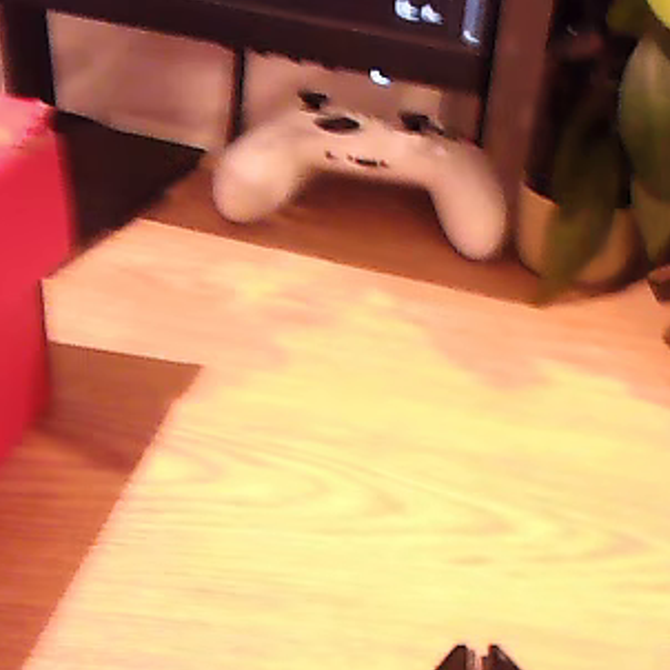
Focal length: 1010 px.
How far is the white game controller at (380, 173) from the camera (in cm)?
54.5
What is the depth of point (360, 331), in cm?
47.1
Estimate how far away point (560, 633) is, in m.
0.324
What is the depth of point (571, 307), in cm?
52.3
